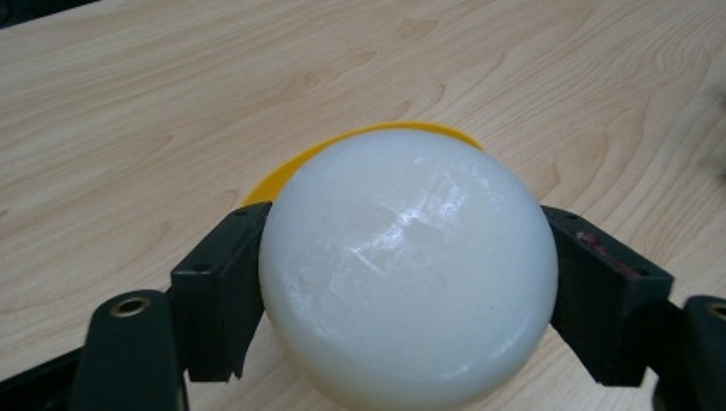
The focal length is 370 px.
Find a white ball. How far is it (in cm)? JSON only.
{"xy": [410, 257], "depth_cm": 7.2}
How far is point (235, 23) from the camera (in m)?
0.308
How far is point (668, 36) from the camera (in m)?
0.315
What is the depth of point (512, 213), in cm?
7.8
